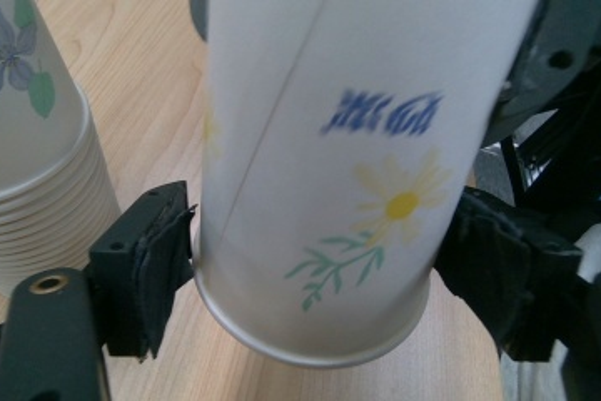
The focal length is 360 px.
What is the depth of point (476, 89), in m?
0.055
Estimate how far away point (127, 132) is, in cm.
25.8
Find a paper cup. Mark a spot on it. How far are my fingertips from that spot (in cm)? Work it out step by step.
Where the fingertips would meet: pixel (306, 224), depth ≈ 11.4 cm
Paper cup: pixel (358, 86), depth ≈ 5.2 cm
Ahead = object depth − fingertip depth = 5.2 − 11.4 = -6.2 cm
Right of the fingertips ≈ 0.2 cm
Down from the fingertips ≈ -2.4 cm
Straight-line distance = √(ahead² + right² + down²) = √((-6.2)² + 0.2² + (-2.4)²) = 6.7 cm
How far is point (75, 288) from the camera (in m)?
0.066
